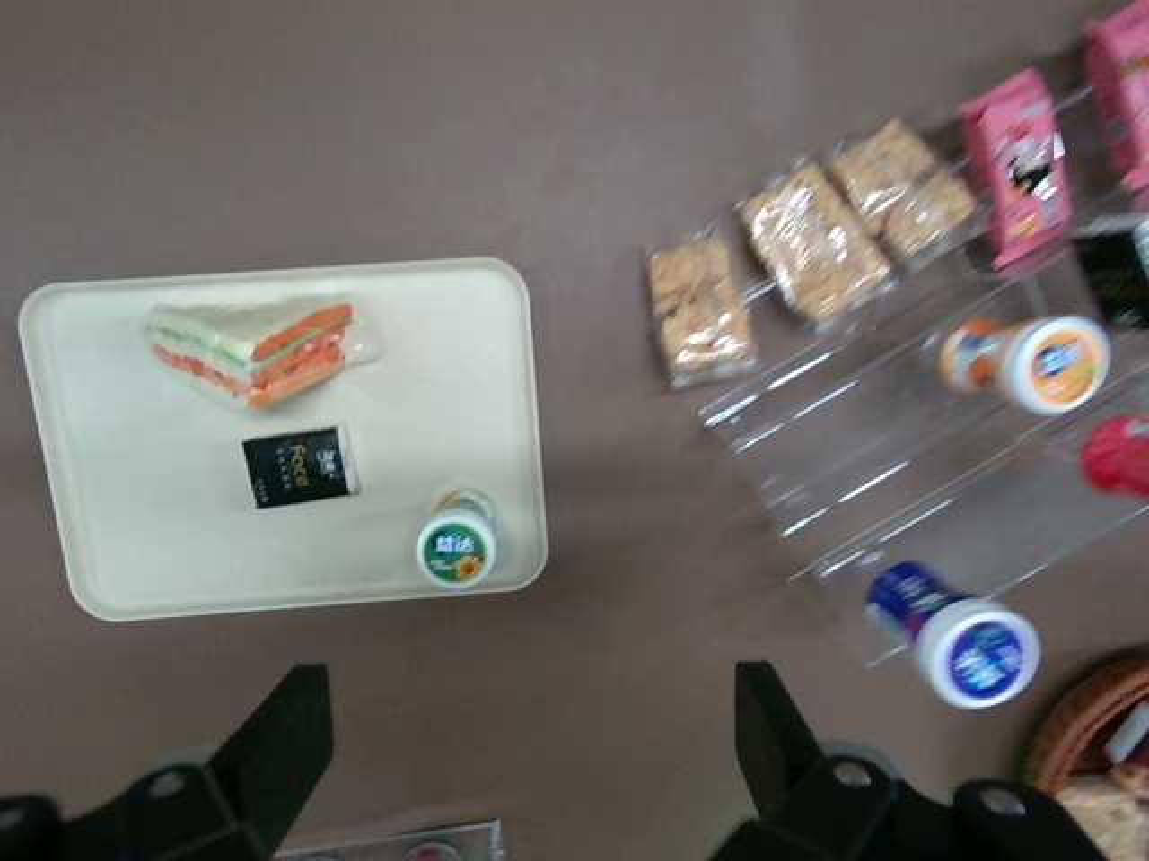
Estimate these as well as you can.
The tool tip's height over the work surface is 16 in.
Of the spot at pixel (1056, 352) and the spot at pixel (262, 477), the spot at pixel (262, 477) is lower.
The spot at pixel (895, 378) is 0 in above the work surface.
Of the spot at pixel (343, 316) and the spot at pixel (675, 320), the spot at pixel (343, 316) is lower.
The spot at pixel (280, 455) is 1 in above the work surface.
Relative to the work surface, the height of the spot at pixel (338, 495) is 1 in.
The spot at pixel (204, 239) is 0 in above the work surface.
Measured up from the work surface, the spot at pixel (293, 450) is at 1 in.
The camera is 22 in above the work surface.
